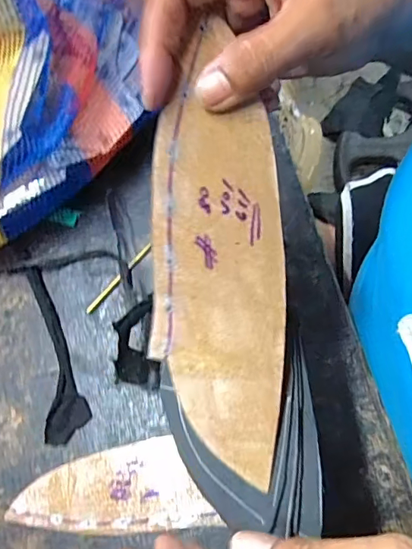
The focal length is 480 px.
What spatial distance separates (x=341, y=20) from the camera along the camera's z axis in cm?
21.4

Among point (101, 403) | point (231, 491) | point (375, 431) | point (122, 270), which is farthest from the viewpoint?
point (122, 270)

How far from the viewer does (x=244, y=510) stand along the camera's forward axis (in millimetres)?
216

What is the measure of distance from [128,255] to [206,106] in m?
0.18

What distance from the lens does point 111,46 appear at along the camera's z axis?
0.40m

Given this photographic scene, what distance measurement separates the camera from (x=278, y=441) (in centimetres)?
22.8

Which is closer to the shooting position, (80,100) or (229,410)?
(229,410)

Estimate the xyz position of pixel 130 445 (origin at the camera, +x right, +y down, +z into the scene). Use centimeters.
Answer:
(-5.4, 12.2, 33.9)

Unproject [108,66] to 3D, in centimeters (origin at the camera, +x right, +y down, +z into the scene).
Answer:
(-6.9, -14.8, 39.3)

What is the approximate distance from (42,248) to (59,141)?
0.08 m

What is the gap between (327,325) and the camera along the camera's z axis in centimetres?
35.3

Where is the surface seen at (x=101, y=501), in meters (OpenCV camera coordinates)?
(-0.074, 0.159, 0.329)

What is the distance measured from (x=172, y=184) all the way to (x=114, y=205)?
176 mm

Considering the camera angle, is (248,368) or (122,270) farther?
(122,270)

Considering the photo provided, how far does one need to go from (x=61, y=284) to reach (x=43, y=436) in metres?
0.12

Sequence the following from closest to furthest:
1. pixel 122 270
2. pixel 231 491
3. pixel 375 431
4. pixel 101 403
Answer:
pixel 231 491
pixel 375 431
pixel 101 403
pixel 122 270

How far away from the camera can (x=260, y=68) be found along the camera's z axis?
0.720 feet

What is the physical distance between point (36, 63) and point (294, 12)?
194 mm

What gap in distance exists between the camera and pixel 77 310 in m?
0.38

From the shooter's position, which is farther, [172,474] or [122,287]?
[122,287]

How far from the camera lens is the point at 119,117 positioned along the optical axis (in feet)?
1.27

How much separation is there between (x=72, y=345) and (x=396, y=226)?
0.803 ft

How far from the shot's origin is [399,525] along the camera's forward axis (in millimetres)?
295
